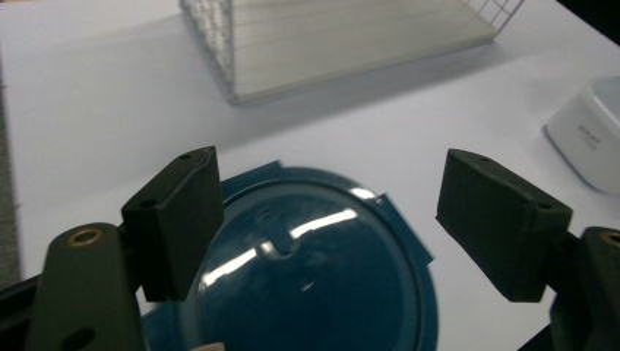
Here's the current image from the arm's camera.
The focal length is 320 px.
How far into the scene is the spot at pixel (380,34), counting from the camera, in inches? 15.2 in
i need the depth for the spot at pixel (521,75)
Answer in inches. 16.5 in
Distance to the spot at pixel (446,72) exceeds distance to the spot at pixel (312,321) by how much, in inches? 9.5 in
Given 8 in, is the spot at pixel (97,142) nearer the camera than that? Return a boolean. false
